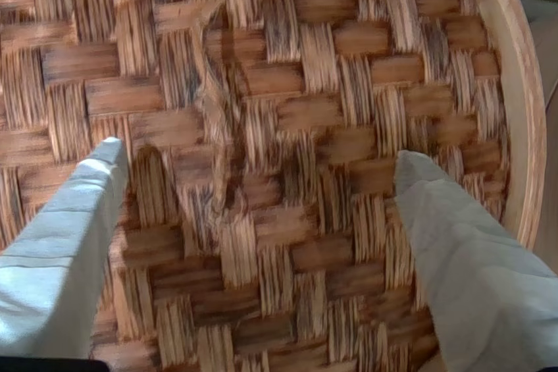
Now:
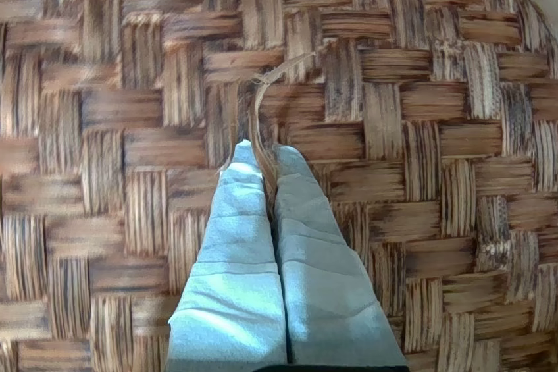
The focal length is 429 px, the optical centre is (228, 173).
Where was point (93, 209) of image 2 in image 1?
[62, 157]
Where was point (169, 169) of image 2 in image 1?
[130, 114]
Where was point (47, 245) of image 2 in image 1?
[21, 195]
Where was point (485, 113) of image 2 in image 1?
[407, 45]
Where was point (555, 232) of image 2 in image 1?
[476, 147]
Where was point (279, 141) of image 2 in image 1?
[228, 80]
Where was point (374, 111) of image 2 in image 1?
[310, 49]
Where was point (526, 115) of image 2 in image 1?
[443, 46]
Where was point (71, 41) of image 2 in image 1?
[25, 3]
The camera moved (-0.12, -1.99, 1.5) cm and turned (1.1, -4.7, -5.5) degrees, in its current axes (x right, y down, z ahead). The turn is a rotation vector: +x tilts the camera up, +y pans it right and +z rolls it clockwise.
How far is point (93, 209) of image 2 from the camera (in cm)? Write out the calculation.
Same point in image 1: (62, 157)
Lens distortion: small
Corrected for the turn = (62, 157) rotated by (-1.1, 4.7, 5.5) degrees = (103, 152)
Parallax in y = 152 - 209 = -57 px
Pixels from centre = 152 - 173 = -21 px
Depth = (focal length · move down - pixels from centre · move ahead) / parallax = (429 · (-1.99) - (-21) · 1.5) / (-57) = (-853.71 - (-31.5)) / (-57) = -822.21 / (-57) = 14.4 cm
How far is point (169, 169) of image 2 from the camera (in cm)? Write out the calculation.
Same point in image 1: (130, 114)
Lens distortion: small
Corrected for the turn = (130, 114) rotated by (-1.1, 4.7, 5.5) degrees = (172, 116)
Parallax in y = 116 - 169 = -53 px
Pixels from centre = 116 - 173 = -57 px
Depth = (focal length · move down - pixels from centre · move ahead) / parallax = (429 · (-1.99) - (-57) · 1.5) / (-53) = (-853.71 - (-85.5)) / (-53) = -768.21 / (-53) = 14.5 cm
